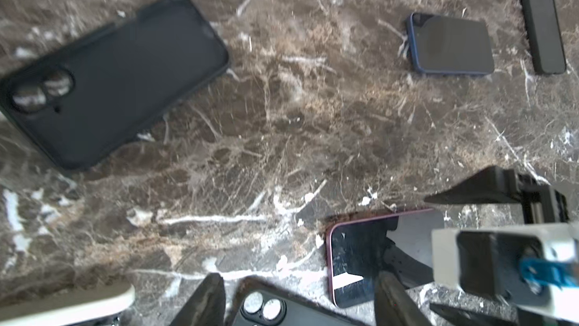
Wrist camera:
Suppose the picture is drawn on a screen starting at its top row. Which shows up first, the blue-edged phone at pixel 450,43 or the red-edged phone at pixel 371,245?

the blue-edged phone

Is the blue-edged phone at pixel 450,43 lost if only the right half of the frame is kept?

no

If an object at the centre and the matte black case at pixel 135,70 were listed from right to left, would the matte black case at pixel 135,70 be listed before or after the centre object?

after

